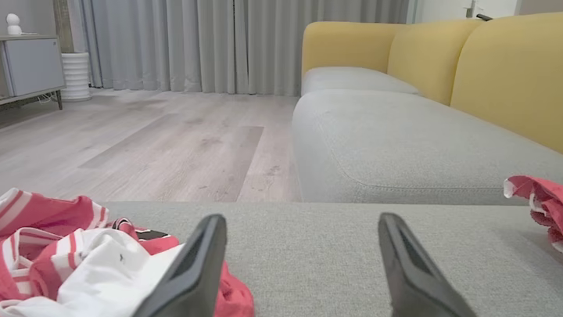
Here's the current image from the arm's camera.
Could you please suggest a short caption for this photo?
Red and white clothes lie on a grey seat in a living room with a yellow-backed sofa.
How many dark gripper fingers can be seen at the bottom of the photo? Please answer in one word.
Two
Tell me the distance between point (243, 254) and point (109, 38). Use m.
3.92 m
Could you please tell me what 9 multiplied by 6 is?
9 multiplied by 6 is 54.
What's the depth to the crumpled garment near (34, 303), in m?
0.20 m
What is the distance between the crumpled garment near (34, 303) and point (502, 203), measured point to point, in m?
0.69 m
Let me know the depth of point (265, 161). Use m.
1.82 m
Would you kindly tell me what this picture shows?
It shows a living room seen past two dark gripper fingers, with crumpled red and white fabric on a grey cushioned surface, a grey and yellow sofa, a pale wood-look floor and grey curtains.
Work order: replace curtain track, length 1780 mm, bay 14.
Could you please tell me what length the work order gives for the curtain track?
The work order gives a length of 1780 mm.
